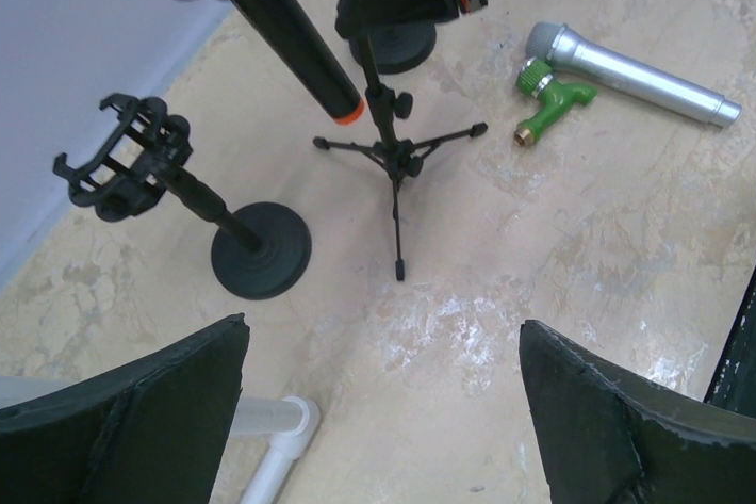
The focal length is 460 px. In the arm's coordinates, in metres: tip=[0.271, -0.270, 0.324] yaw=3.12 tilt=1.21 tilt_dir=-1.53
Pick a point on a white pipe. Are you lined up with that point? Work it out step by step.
White pipe: at (290, 442)
Going straight down, the gripper lands at: (443, 394)
Offset right in the image ≈ -0.133 m
Offset up in the image ≈ -0.043 m
Image right, in the arm's axes = (cos(yaw), sin(yaw)) = (cos(3.12), sin(3.12)) = (-1.000, 0.022)
Image up, in the arm's axes = (-sin(yaw), cos(yaw)) = (-0.022, -1.000)
Move = offset right · image right + offset up · image up = -0.133 · (-1.000, 0.022) + (-0.043) · (-0.022, -1.000) = (0.134, 0.040) m
Goal = tip + move = (0.271, -0.270) + (0.134, 0.040) = (0.405, -0.230) m
Length of the move = √(0.134² + 0.040²) = 0.140 m
Lined up (within 0.02 m)? 0.140 ≥ 0.02, so no
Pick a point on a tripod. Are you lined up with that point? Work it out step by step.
Tripod: at (390, 152)
Going straight down, the gripper lands at: (443, 394)
Offset right in the image ≈ -0.041 m
Offset up in the image ≈ 0.214 m
Image right, in the arm's axes = (cos(yaw), sin(yaw)) = (cos(3.12), sin(3.12)) = (-1.000, 0.022)
Image up, in the arm's axes = (-sin(yaw), cos(yaw)) = (-0.022, -1.000)
Move = offset right · image right + offset up · image up = -0.041 · (-1.000, 0.022) + 0.214 · (-0.022, -1.000) = (0.036, -0.215) m
Goal = tip + move = (0.271, -0.270) + (0.036, -0.215) = (0.307, -0.485) m
Length of the move = √(0.036² + (-0.215)²) = 0.218 m
Lined up (within 0.02 m)? 0.218 ≥ 0.02, so no
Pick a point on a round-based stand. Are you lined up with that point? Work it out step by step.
Round-based stand: at (259, 274)
Going straight down, the gripper lands at: (443, 394)
Offset right in the image ≈ -0.189 m
Offset up in the image ≈ 0.120 m
Image right, in the arm's axes = (cos(yaw), sin(yaw)) = (cos(3.12), sin(3.12)) = (-1.000, 0.022)
Image up, in the arm's axes = (-sin(yaw), cos(yaw)) = (-0.022, -1.000)
Move = offset right · image right + offset up · image up = -0.189 · (-1.000, 0.022) + 0.120 · (-0.022, -1.000) = (0.186, -0.124) m
Goal = tip + move = (0.271, -0.270) + (0.186, -0.124) = (0.457, -0.394) m
Length of the move = √(0.186² + (-0.124)²) = 0.224 m
Lined up (within 0.02 m)? 0.224 ≥ 0.02, so no
